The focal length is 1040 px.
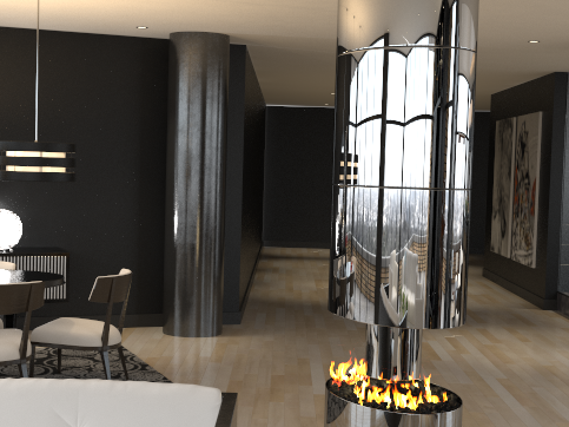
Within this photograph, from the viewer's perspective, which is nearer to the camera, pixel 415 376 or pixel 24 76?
pixel 415 376

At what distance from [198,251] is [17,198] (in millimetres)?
1715

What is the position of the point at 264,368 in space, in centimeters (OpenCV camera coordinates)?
(-16, 120, 803)

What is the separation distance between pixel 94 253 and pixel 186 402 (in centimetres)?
633

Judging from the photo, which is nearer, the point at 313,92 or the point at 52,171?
the point at 52,171

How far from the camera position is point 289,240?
2024cm

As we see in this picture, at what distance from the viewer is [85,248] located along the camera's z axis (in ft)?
31.6

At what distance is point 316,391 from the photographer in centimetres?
728

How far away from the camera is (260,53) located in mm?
10917

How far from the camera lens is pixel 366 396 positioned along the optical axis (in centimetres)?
467

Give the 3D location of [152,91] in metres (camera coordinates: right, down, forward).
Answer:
(-1.24, -1.15, 9.81)

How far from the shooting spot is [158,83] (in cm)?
982

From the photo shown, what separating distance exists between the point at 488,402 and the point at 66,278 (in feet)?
12.7

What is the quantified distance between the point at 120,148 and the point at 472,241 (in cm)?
1161

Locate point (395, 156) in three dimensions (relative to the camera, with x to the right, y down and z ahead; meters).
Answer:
(0.47, -0.24, 4.40)

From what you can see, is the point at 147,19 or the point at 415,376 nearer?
the point at 415,376

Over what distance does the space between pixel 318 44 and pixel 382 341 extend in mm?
5672

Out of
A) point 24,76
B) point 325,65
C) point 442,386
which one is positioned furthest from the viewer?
point 325,65

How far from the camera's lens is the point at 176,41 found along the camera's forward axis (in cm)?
933

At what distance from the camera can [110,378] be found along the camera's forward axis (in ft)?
22.9

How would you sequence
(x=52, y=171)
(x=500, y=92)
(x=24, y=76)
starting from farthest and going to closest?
(x=500, y=92) > (x=24, y=76) > (x=52, y=171)

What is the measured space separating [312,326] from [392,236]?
5.95 m

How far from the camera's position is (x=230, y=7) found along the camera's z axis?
7805 millimetres
